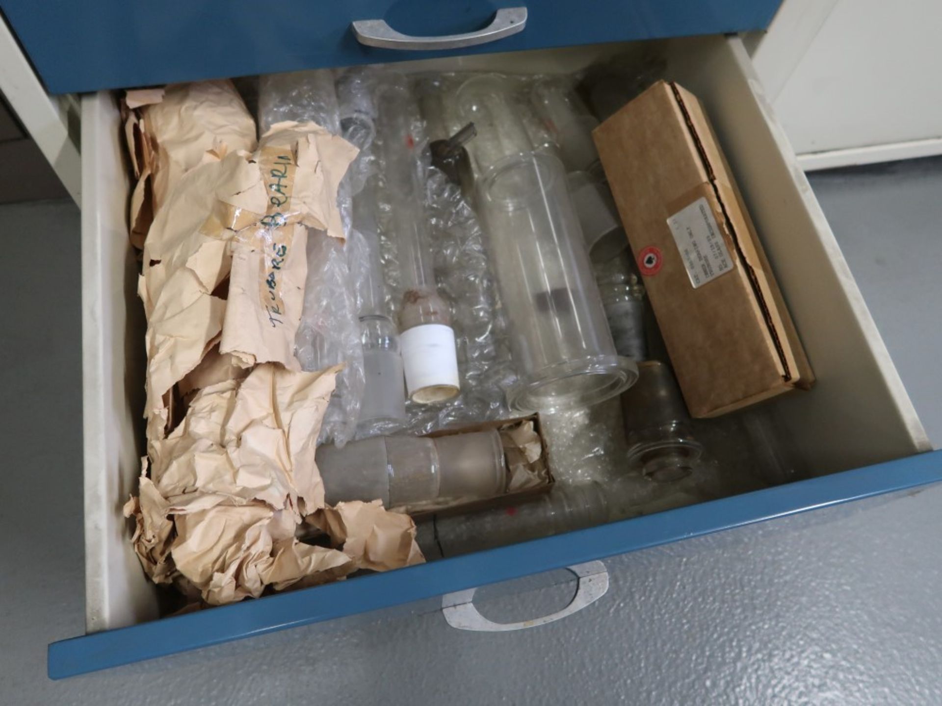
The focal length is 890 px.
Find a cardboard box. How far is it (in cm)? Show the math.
Location: (700, 256)
Edge pixels: (641, 95), (753, 403)
Apparent size = √((753 − 641)² + (403 − 95)²) = 328 px
Physical size ≈ 26.5 cm
Distance = focal length × physical size / apparent size = 890 × 26.5 / 328 = 71.9 cm
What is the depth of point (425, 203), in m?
0.827
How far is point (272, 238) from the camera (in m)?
0.646
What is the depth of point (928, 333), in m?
0.985
